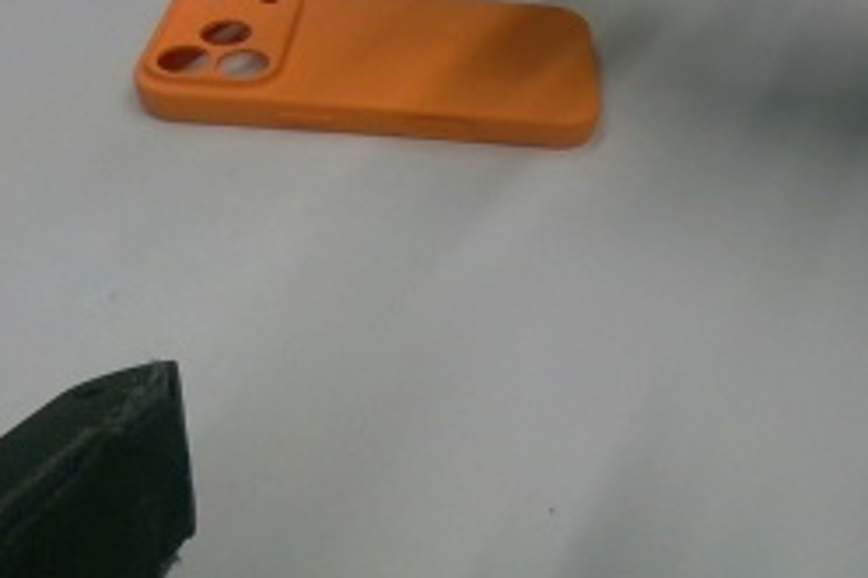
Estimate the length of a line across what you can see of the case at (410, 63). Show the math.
Physical size ≈ 15.0 cm
Edges: (150, 45), (597, 76)
Size in pixels = sqrt((597 - 150)^2 + (76 - 45)^2) = 448 px
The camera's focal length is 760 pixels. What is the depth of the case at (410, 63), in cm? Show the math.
Distance = focal length * physical size / size in pixels = 760 * 15.0 / 448 = 25.4 cm
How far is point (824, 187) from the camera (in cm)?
25.4
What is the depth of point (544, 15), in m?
0.29
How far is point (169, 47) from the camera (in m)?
0.25
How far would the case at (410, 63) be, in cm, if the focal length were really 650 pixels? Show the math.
Distance = focal length * physical size / size in pixels = 650 * 15.0 / 448 = 21.8 cm
